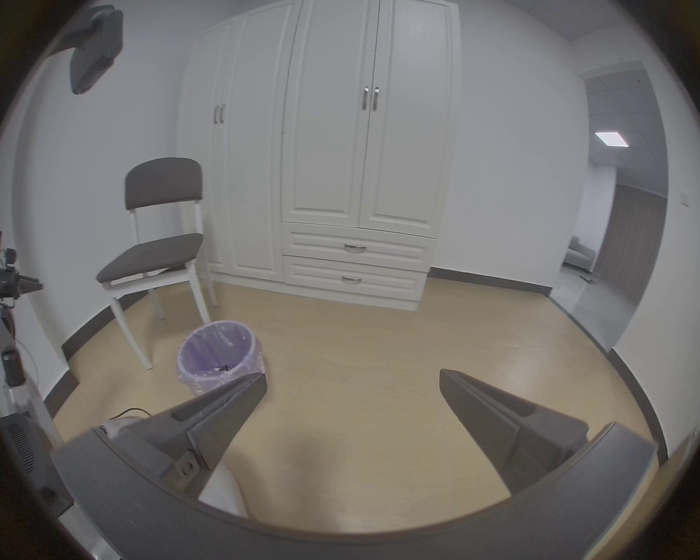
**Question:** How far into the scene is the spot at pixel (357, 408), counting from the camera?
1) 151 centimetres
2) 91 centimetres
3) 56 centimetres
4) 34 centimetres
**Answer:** 3) 56 centimetres

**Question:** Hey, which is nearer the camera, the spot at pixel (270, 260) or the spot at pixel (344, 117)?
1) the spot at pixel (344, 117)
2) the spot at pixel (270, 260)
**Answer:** 1) the spot at pixel (344, 117)

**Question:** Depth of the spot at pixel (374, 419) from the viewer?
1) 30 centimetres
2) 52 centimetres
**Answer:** 2) 52 centimetres

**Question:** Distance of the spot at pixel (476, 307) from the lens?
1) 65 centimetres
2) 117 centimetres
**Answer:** 2) 117 centimetres

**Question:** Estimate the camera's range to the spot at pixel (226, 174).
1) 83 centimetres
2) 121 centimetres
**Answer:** 1) 83 centimetres

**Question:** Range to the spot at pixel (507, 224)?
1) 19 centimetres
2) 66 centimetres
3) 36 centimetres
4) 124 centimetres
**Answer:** 4) 124 centimetres

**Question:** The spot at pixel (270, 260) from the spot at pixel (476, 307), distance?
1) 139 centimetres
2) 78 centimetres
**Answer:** 1) 139 centimetres

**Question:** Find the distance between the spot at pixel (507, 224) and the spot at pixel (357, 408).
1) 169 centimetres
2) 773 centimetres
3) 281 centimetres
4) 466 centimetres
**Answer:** 1) 169 centimetres

